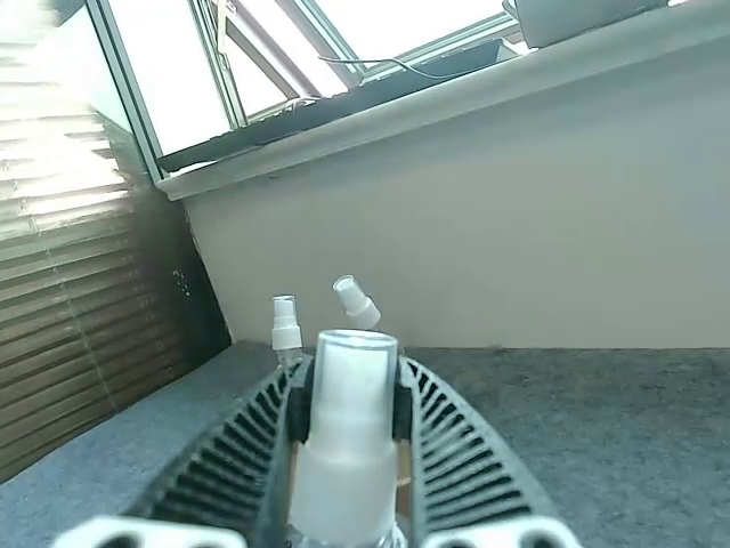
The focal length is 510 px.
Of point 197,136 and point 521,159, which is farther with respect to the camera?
point 197,136

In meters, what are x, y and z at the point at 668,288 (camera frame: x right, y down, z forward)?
(0.241, 0.011, 0.429)

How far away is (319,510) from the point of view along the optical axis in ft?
0.376

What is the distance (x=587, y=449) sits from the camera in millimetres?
346

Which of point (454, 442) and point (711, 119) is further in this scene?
point (711, 119)

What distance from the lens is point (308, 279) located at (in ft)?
2.231

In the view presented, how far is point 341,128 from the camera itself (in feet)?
1.725

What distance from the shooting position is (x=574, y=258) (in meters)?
0.465

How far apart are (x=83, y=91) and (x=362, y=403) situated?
0.796 meters

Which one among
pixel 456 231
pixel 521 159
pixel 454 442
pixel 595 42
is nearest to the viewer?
pixel 454 442

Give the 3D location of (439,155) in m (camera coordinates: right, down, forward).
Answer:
(0.059, -0.116, 0.501)

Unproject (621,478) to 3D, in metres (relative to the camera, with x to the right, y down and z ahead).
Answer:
(0.147, 0.124, 0.314)

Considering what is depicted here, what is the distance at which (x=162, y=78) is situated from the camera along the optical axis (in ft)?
2.639

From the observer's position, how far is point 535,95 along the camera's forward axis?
0.429 meters

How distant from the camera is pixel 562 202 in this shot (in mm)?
451

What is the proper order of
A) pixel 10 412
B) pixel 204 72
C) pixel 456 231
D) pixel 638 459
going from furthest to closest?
pixel 204 72
pixel 10 412
pixel 456 231
pixel 638 459

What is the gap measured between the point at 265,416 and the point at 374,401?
2.6 centimetres

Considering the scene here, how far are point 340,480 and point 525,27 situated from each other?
1.233ft

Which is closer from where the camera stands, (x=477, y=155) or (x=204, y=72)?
(x=477, y=155)

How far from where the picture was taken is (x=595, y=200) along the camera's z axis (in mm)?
435

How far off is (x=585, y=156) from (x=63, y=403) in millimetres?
672

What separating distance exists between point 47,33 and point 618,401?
832mm

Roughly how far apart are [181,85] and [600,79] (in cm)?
63.7
